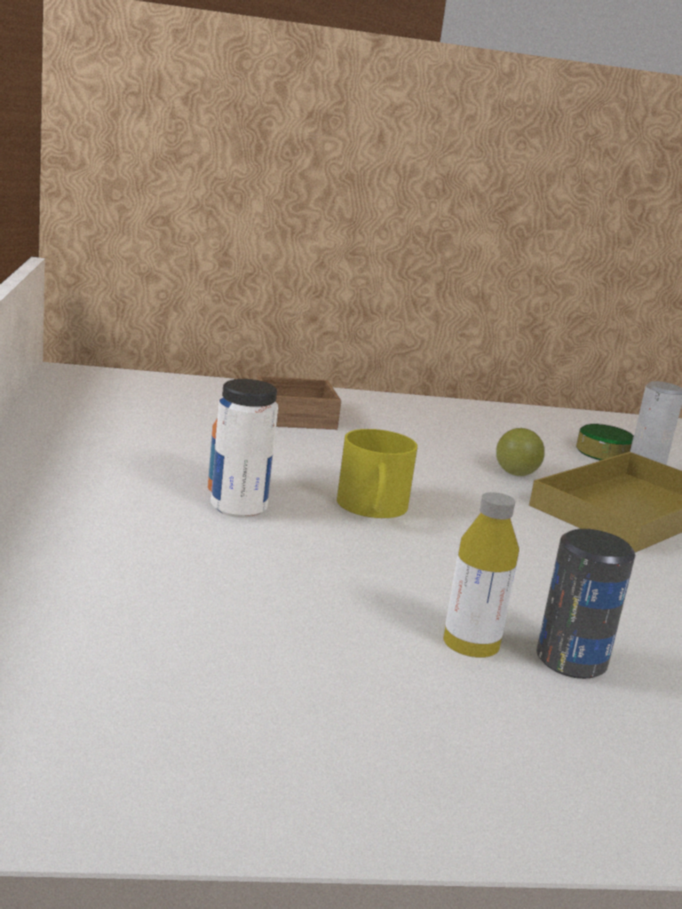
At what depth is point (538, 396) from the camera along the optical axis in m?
1.802

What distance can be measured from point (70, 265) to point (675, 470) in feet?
3.276

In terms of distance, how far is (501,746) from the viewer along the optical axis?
78.8 cm

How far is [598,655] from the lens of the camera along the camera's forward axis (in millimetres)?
889

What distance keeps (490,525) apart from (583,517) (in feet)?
1.249

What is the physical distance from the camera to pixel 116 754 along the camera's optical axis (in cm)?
72.4

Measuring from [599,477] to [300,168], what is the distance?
695 mm

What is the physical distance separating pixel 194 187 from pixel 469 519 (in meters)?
0.760

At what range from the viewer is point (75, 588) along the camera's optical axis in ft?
3.086

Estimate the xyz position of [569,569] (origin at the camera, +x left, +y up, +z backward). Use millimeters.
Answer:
(-199, -100, -871)

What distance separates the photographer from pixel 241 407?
1.091 m

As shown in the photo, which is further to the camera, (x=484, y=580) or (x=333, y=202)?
(x=333, y=202)

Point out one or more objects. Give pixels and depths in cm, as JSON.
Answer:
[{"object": "jar", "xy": [244, 447], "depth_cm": 110.3}, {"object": "tray", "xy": [618, 493], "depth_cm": 135.6}]

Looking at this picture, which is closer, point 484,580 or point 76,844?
point 76,844

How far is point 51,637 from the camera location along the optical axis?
33.74 inches

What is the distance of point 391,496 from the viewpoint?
1177 millimetres

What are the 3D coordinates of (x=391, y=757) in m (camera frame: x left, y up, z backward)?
(-0.038, -0.230, -0.759)

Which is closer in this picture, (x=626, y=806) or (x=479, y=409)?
(x=626, y=806)
